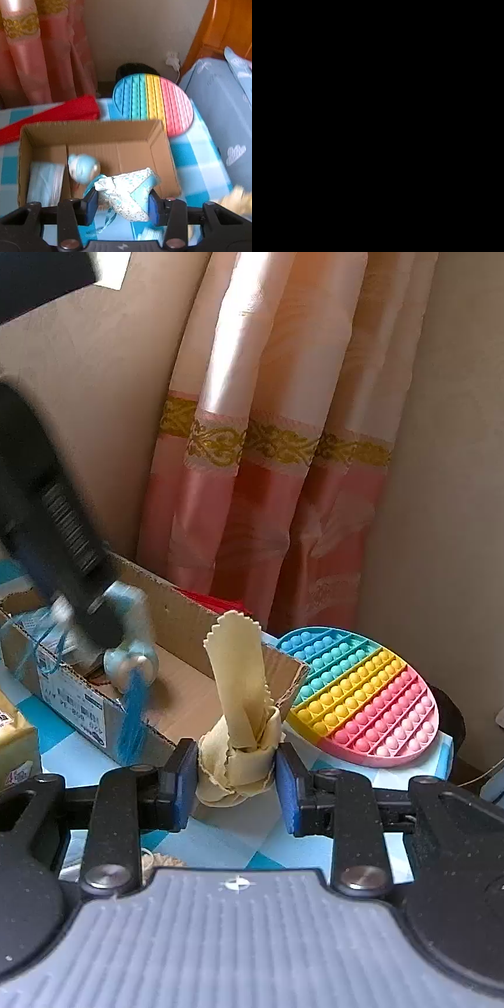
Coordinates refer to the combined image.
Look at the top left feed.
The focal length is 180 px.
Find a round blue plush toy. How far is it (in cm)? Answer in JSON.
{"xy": [82, 168], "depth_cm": 25.7}
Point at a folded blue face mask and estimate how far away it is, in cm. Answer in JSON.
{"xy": [45, 182], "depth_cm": 24.5}
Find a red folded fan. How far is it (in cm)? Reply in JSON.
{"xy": [48, 114], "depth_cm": 33.1}
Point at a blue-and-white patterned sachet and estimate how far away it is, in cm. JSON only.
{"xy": [128, 191], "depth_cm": 13.2}
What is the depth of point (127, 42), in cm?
90.9
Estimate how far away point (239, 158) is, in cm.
64.5
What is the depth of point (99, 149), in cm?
32.1
